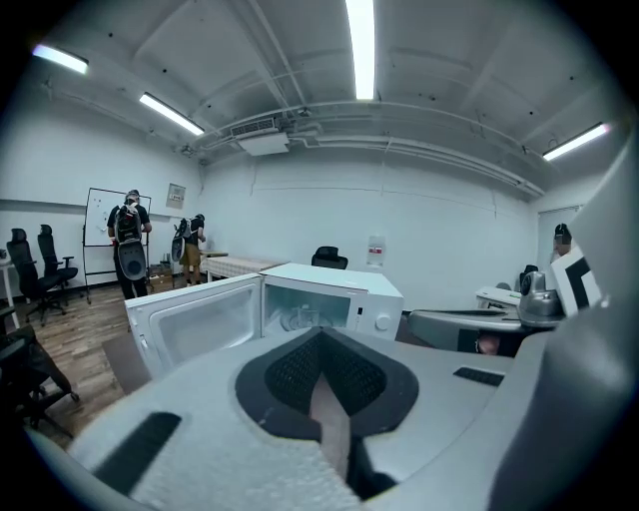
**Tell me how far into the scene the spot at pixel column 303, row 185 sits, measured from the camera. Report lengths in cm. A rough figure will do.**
271

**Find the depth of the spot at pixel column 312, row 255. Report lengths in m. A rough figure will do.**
2.73

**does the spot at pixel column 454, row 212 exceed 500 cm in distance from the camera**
No.

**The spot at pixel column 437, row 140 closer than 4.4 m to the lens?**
Yes.

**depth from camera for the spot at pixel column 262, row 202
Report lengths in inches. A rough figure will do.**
115

